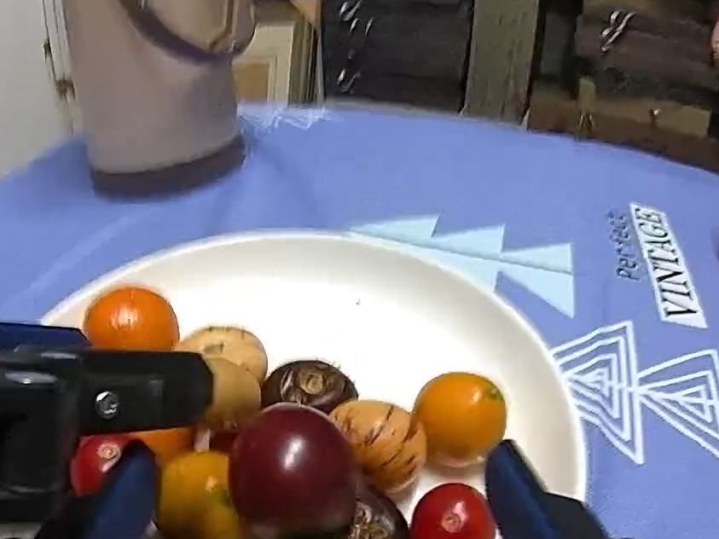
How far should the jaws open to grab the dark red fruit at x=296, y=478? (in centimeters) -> 3.9
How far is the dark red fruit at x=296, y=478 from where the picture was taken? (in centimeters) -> 14.2
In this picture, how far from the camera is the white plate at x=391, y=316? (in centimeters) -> 27.6
